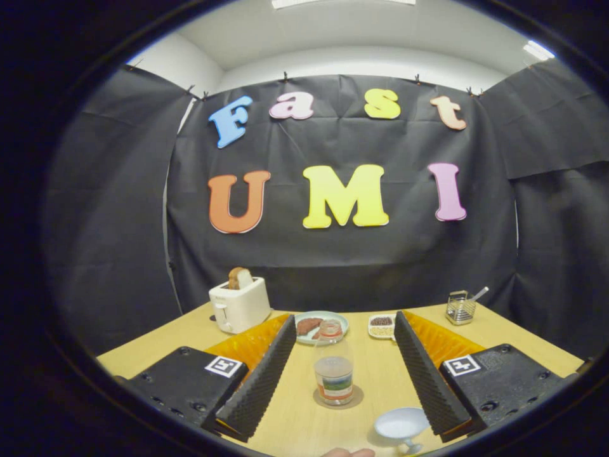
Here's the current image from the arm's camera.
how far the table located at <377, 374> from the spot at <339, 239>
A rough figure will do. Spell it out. Fifty-eight centimetres.
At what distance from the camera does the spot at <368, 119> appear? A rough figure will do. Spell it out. Eighty-five centimetres.
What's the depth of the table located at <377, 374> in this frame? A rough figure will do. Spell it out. Twenty-nine centimetres.
